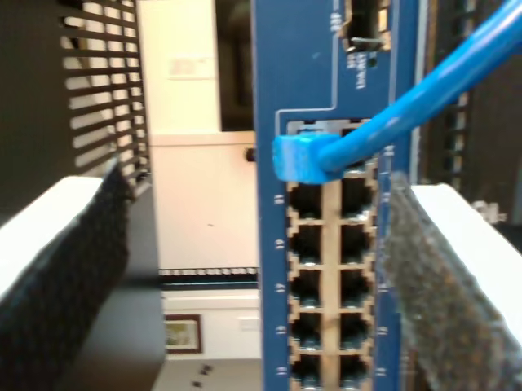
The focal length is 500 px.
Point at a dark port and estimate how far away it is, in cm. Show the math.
Position in the image: (305, 243)
Opposite edges: (305, 226), (305, 264)
Span in the image = 264 - 226 = 38 px
Physical span ≈ 1.2 cm
Depth = focal length × physical span / span in the image = 500 × 1.2 / 38 = 15.8 cm
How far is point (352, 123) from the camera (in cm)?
13.7
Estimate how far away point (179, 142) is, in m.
2.262
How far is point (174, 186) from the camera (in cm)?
233.0
